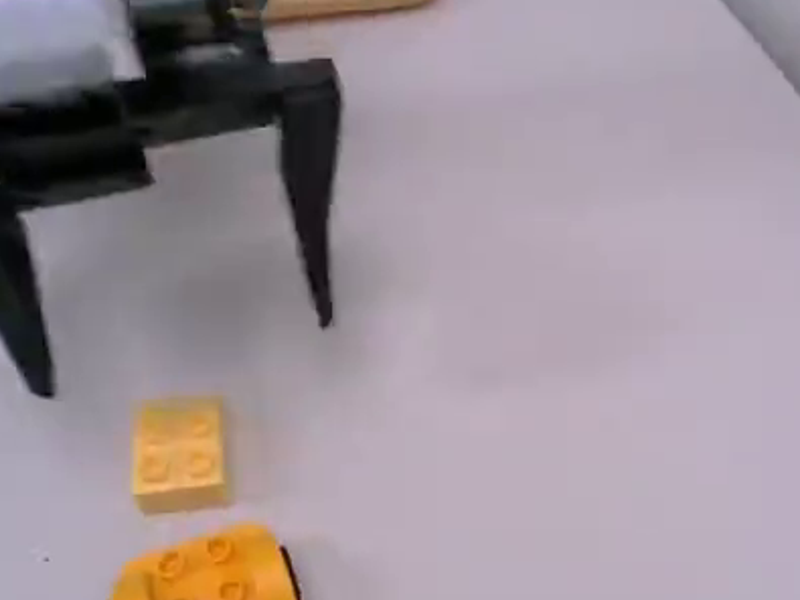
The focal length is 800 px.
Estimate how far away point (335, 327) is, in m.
0.353
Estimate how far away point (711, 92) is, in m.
0.480
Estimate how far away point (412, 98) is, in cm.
44.6
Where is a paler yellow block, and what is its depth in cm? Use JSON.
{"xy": [179, 442], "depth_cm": 29.3}
